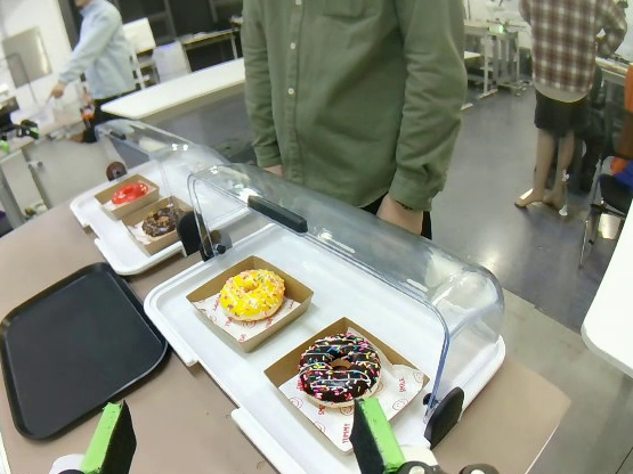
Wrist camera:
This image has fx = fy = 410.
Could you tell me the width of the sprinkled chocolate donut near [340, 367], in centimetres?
8.9 cm.

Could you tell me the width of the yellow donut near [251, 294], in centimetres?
9.1 cm.

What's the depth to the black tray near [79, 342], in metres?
0.608 m.

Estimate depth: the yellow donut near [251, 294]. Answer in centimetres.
56.8 cm.

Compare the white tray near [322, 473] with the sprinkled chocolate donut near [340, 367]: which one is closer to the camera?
The white tray.

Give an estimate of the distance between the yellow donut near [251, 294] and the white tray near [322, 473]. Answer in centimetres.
26.8 cm.

